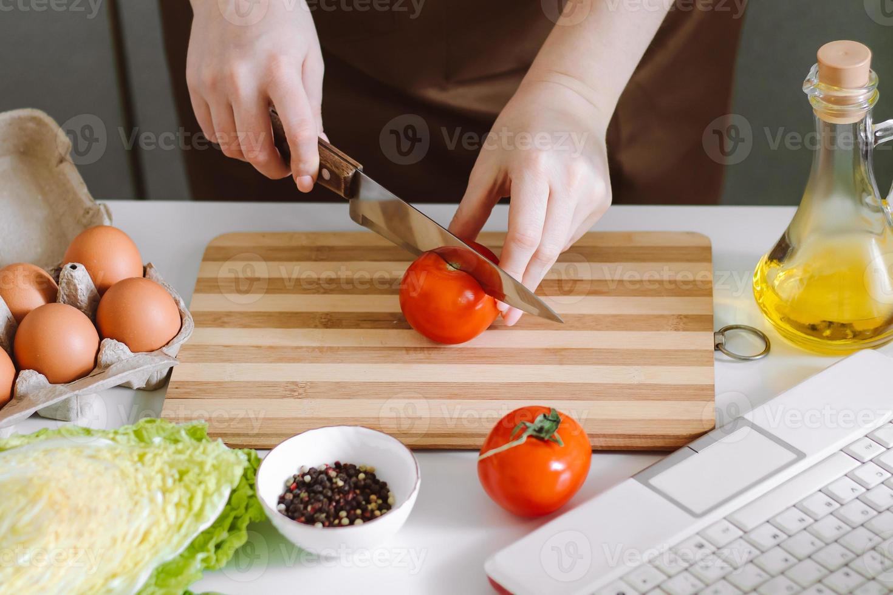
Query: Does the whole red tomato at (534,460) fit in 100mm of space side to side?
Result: Yes
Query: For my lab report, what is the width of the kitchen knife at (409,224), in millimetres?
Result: 27mm
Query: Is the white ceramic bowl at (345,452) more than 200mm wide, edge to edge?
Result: No
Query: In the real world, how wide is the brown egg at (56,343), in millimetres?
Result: 45mm
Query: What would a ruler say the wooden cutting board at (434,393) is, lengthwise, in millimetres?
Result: 347mm
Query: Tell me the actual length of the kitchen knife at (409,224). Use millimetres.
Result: 237mm
